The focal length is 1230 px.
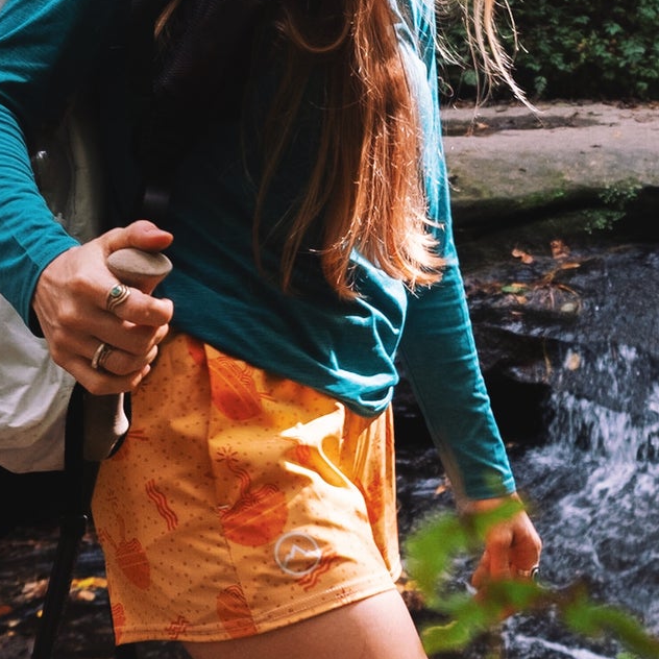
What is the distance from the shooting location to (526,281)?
22.4 ft

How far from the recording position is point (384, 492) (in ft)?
6.88

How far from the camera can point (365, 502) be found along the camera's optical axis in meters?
2.00

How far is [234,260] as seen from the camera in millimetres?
1845

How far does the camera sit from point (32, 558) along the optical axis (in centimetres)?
571

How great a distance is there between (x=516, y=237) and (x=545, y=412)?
47.3 inches

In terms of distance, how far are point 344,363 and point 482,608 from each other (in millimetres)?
1521

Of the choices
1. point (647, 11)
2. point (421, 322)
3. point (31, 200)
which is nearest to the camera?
point (31, 200)

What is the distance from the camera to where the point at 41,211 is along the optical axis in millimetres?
1614

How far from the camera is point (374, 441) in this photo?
2.05 meters

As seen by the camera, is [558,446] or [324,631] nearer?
[324,631]

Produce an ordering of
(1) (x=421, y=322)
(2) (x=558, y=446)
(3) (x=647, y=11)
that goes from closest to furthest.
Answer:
(1) (x=421, y=322), (2) (x=558, y=446), (3) (x=647, y=11)

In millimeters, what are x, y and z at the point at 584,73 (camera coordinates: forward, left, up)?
(10756, -2284, 2296)

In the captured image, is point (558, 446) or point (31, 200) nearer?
point (31, 200)

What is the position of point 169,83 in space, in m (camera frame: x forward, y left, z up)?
(1.74, 0.22, 0.35)

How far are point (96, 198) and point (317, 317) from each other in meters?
0.38

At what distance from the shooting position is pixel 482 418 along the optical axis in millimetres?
2244

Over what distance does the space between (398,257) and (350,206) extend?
0.17 metres

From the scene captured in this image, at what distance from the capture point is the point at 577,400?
6.30 m

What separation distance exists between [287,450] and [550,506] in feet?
14.0

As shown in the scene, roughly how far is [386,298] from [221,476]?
1.46 feet

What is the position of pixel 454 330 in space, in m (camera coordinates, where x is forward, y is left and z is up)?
(2.26, -0.23, 0.00)

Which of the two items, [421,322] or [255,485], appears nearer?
[255,485]
